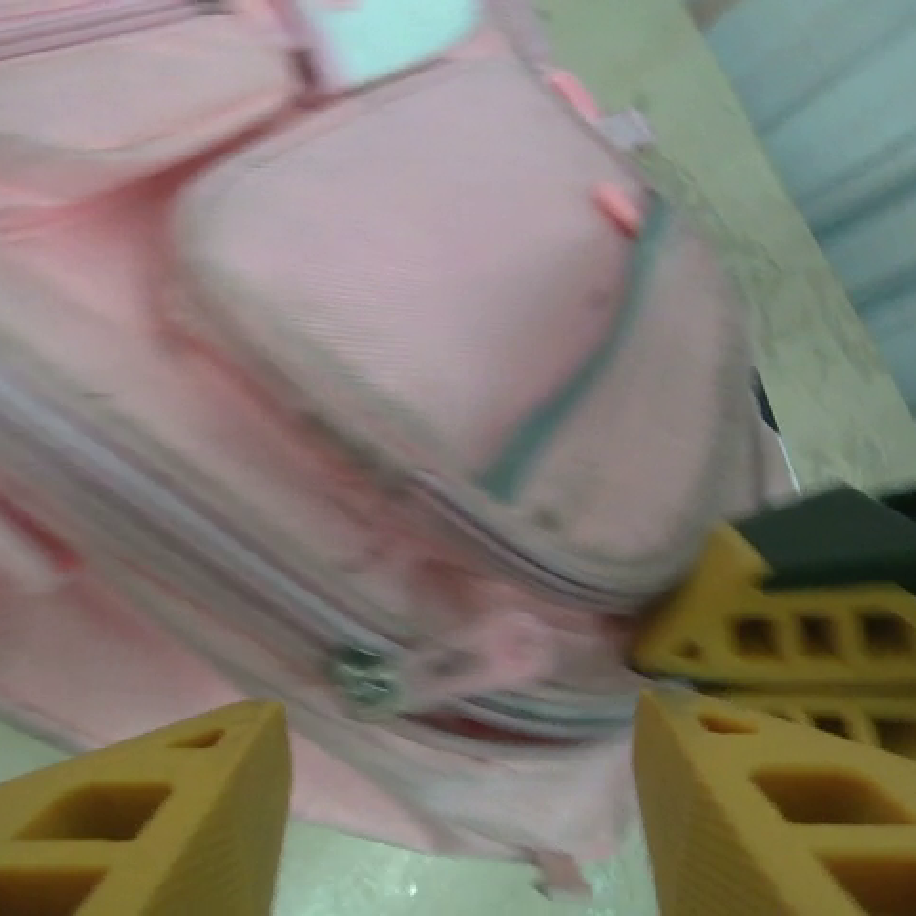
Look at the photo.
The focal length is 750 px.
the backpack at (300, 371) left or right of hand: left
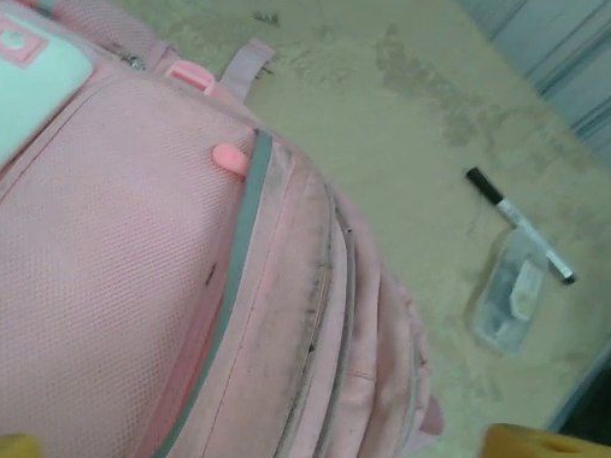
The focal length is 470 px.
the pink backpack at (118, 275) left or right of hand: left
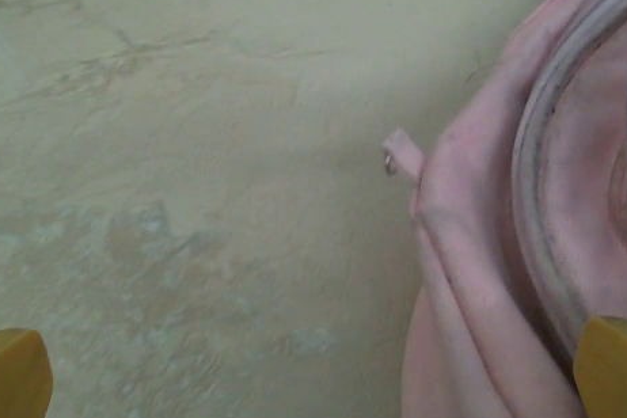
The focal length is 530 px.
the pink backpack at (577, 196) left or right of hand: right
